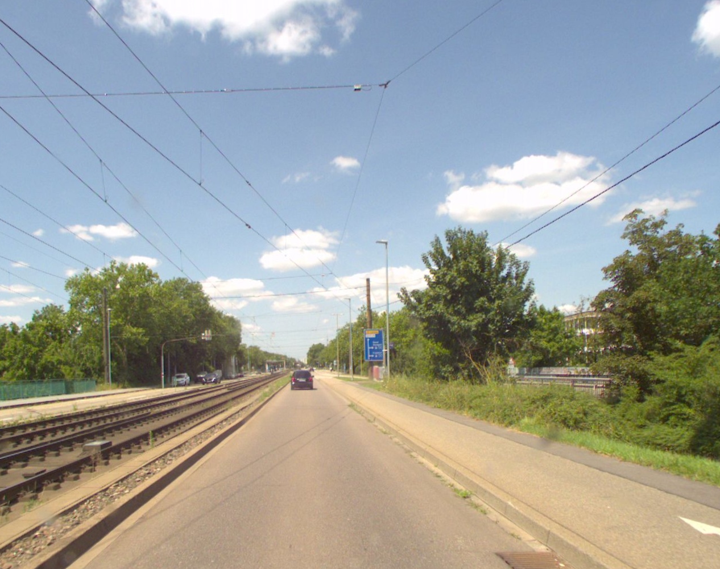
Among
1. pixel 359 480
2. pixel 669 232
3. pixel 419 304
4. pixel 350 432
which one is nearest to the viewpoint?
pixel 359 480

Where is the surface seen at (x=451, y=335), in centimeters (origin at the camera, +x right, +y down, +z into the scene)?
(313, 186, 2014)

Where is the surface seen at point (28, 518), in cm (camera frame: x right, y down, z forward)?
(-311, 214, 459)

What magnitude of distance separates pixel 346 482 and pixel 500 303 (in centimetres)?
1240

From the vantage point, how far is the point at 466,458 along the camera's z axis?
8.39 metres

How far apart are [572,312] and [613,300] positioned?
139 ft

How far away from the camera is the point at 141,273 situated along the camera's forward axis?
63.8 m

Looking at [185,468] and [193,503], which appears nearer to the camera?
[193,503]

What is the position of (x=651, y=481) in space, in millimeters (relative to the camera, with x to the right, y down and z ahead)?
(3227, 2201, 6344)

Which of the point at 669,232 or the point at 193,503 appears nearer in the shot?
the point at 193,503

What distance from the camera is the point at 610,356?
2846 cm

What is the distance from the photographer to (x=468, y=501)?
20.4 feet

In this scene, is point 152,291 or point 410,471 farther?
point 152,291

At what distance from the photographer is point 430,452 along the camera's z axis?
927 centimetres

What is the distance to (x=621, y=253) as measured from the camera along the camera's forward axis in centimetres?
2951

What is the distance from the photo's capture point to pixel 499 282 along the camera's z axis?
20334mm

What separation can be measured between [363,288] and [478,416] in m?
46.9

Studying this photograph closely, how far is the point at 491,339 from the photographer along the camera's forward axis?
64.7ft

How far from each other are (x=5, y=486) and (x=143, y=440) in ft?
14.5

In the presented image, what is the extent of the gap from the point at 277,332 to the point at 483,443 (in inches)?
2046

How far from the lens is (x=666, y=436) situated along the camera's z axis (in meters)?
20.1

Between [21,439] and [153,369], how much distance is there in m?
67.1

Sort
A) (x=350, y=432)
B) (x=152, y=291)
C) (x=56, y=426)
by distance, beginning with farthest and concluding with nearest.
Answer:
(x=152, y=291)
(x=56, y=426)
(x=350, y=432)
